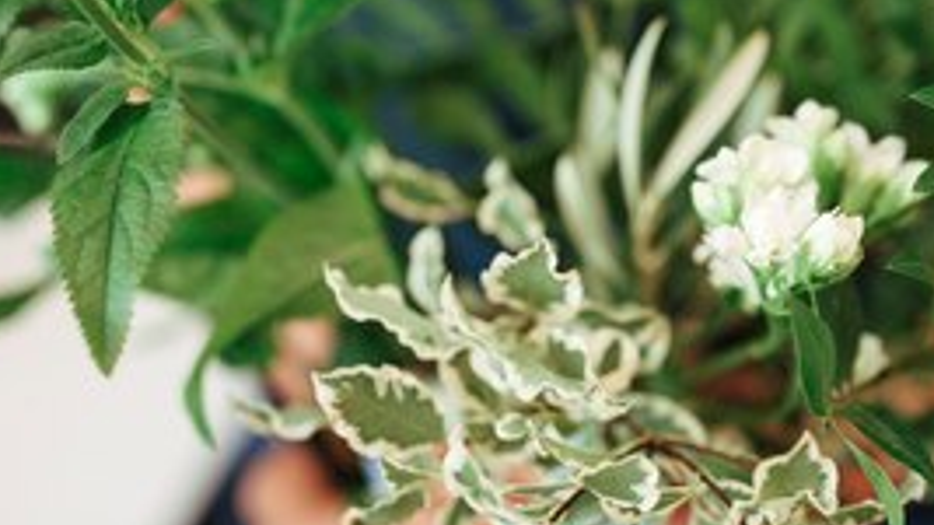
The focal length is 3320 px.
the spot at (x=453, y=463) to the white flower cluster located at (x=799, y=204) straight line	0.113 m.
the white flower cluster located at (x=799, y=204) observed depth	0.815 m.
camera depth of the green leaflet located at (x=117, y=218)	0.805 m.
measured distance the spot at (x=785, y=176) to the green leaflet located at (x=117, y=218)	0.164 m.
farther from lens, the spot at (x=512, y=54) or the spot at (x=785, y=176)	The spot at (x=512, y=54).
closer to viewer the spot at (x=453, y=463) vs the spot at (x=809, y=19)	The spot at (x=453, y=463).
